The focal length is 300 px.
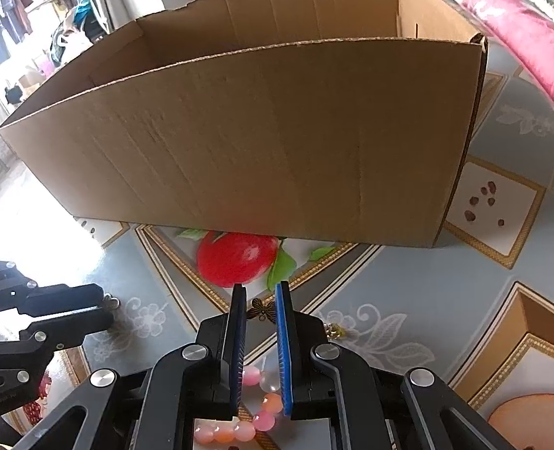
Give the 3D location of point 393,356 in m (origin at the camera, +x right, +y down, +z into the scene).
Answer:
(0.054, 0.061, 0.123)

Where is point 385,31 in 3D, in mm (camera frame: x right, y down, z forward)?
(108, -186, 238)

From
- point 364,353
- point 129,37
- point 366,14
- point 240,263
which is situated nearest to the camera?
point 364,353

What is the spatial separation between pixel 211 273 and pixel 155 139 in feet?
0.27

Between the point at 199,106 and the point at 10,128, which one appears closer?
the point at 199,106

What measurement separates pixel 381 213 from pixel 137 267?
156 mm

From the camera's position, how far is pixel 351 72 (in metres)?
0.08

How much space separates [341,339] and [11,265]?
0.21 m

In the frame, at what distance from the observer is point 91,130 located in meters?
0.13

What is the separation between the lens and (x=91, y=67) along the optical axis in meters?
0.23

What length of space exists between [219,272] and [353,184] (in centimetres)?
9.2

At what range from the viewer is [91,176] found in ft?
0.56

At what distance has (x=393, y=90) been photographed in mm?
85

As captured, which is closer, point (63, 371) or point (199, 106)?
point (199, 106)

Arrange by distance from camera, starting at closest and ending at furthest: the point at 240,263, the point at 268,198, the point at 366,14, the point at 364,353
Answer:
the point at 364,353, the point at 268,198, the point at 240,263, the point at 366,14

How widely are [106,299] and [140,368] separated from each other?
0.06m

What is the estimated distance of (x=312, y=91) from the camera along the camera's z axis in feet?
0.30

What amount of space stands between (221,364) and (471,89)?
113mm

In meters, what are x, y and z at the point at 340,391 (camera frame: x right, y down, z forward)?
(0.016, 0.041, 0.066)

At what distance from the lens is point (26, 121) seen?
0.439ft

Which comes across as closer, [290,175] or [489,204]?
[290,175]

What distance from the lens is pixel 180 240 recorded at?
19.4 cm

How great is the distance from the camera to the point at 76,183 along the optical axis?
185 millimetres
